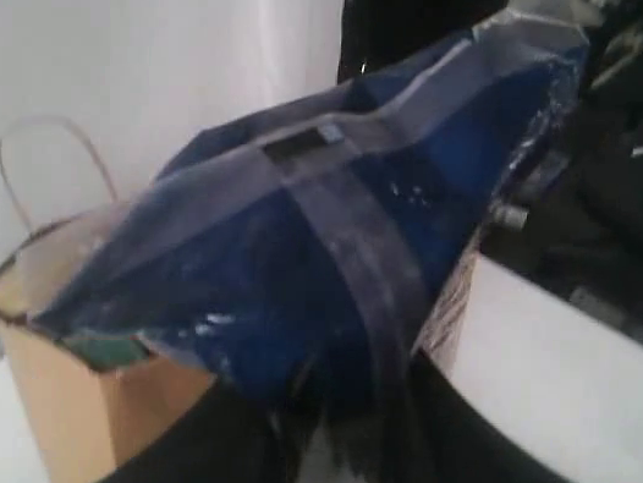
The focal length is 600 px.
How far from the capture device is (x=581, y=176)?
1928 mm

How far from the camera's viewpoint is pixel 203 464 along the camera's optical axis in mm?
71

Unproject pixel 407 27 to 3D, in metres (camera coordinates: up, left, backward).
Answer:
(0.912, -0.368, -2.511)

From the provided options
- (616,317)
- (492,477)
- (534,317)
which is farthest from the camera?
(616,317)

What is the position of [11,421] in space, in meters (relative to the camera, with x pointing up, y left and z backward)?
(-0.198, 0.343, -0.692)

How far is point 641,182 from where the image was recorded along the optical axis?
1857 mm

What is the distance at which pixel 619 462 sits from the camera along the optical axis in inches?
26.34

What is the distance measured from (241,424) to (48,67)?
67.4cm

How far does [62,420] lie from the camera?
0.436 m

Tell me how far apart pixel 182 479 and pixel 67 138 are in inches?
28.36

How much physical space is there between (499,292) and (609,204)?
1092 mm

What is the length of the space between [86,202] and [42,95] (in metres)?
0.160

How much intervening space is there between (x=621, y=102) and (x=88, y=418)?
89.15 inches

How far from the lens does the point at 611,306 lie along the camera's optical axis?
1.784 m

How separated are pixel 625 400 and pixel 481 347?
0.566 ft

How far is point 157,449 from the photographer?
75 millimetres

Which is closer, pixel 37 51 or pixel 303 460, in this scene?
pixel 303 460

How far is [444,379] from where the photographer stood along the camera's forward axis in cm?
9.2

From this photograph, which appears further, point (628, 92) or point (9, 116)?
point (628, 92)

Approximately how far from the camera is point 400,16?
2457 millimetres

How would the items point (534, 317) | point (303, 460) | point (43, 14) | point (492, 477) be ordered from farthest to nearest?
point (534, 317) → point (43, 14) → point (303, 460) → point (492, 477)

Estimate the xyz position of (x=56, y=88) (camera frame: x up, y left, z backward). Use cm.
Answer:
(17.2, 29.7, -67.0)

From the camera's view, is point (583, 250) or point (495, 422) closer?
point (495, 422)
